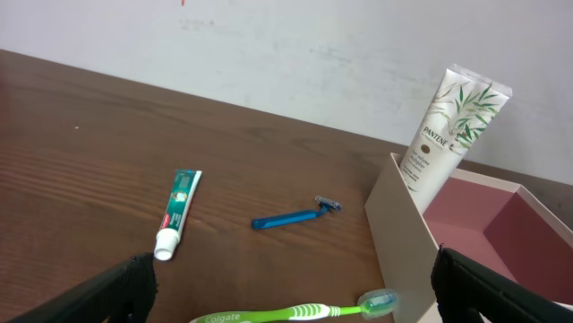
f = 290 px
The breadth of the tube seen at (470, 98) is about 5.3 centimetres.
Judging from the image, the tube seen at (470, 98) is about 12.7 centimetres long.
The blue razor seen at (261, 223) lies at a distance from the green toothbrush seen at (377, 305) of about 14.4 centimetres.
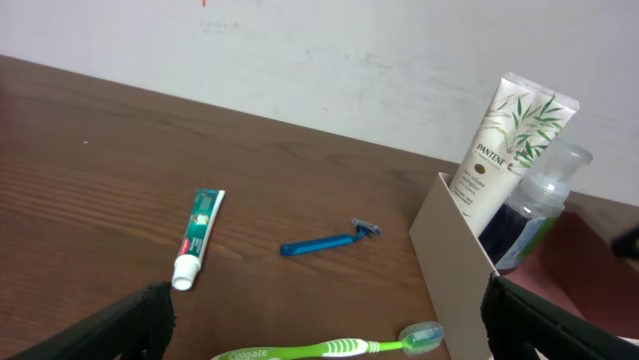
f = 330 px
The blue razor seen at (366, 229) lies at a distance from the tube seen at (529, 114) of about 20.4 centimetres.
